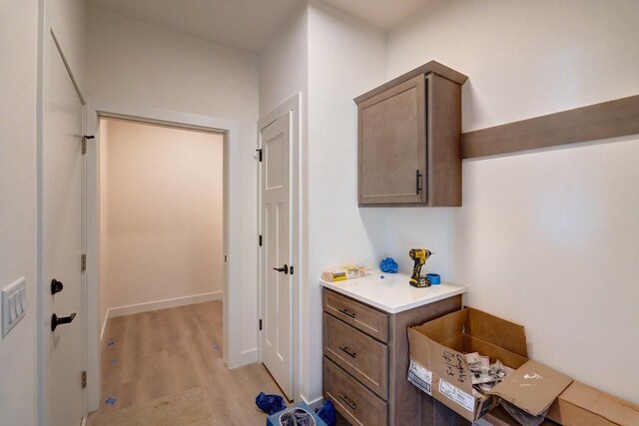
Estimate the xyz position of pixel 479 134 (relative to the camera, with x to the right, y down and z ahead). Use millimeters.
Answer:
(931, -458, 1607)

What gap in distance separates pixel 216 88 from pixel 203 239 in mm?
2453

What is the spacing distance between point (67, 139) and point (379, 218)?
197 cm

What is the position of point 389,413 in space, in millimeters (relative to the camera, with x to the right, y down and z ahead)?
(351, 1001, 1380)

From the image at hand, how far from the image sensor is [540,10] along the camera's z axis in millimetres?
1383

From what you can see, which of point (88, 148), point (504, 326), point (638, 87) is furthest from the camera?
point (88, 148)

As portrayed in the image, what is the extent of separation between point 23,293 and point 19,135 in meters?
0.47

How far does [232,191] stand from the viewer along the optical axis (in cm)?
241

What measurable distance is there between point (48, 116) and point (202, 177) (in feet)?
10.1

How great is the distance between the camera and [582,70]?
1.25 m

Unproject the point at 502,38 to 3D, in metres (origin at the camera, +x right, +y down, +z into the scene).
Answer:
(1.02, -0.97, 1.54)

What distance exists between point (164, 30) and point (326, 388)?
2.93 meters

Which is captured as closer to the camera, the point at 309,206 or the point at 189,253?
the point at 309,206

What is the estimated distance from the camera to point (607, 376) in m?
1.17

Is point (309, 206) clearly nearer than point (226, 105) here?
Yes

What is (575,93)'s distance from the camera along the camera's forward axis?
50.1 inches

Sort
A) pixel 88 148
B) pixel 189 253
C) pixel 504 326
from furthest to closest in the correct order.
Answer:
pixel 189 253, pixel 88 148, pixel 504 326

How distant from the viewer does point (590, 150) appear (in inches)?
48.3

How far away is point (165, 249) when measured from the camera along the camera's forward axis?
3873 mm

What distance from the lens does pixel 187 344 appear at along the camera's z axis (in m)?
2.85

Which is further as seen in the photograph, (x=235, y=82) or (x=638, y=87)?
(x=235, y=82)

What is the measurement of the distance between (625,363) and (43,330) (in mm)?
2233

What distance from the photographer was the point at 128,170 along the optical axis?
3.62 m
